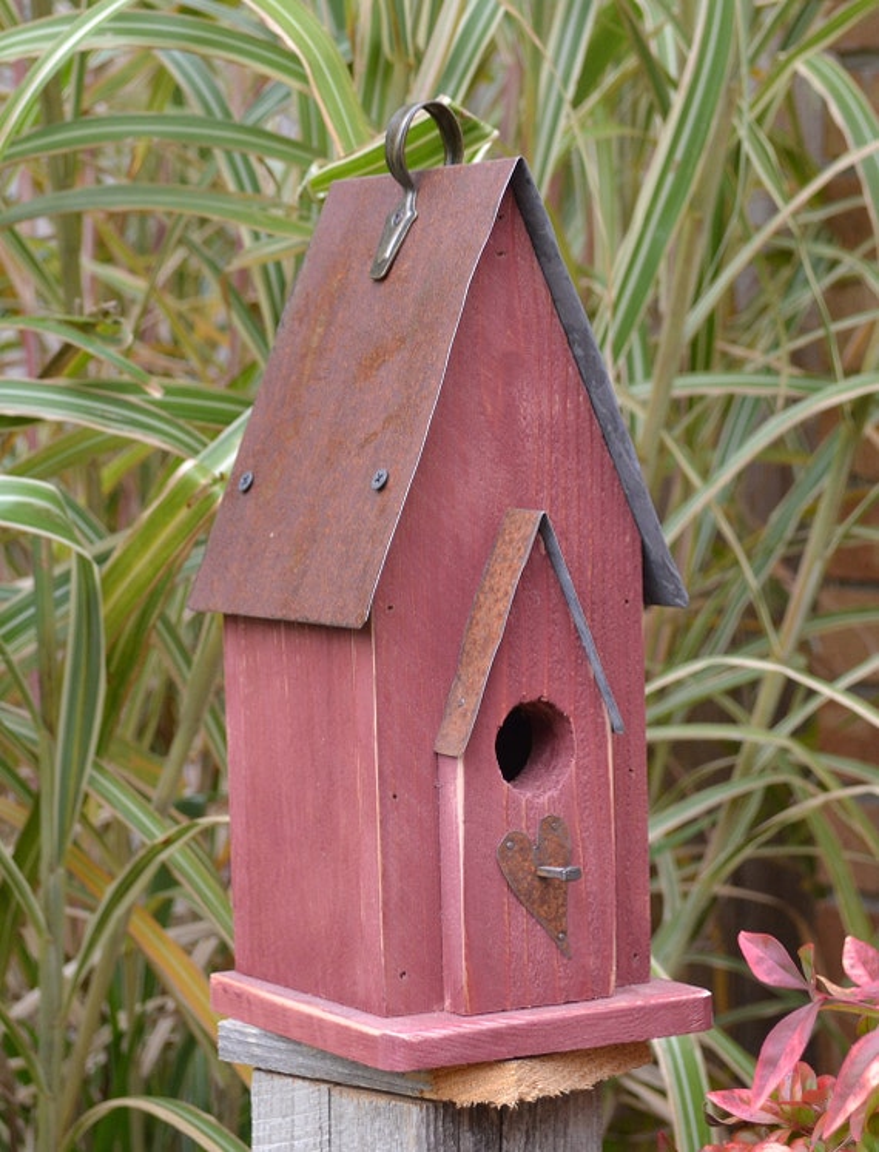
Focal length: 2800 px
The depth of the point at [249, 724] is 124.2 cm.
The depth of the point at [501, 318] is 117.7 cm.
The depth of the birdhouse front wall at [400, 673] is 114.4 cm.
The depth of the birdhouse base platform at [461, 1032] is 112.9 cm.
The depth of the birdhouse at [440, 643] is 115.6 cm.
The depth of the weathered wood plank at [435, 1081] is 115.5 cm.
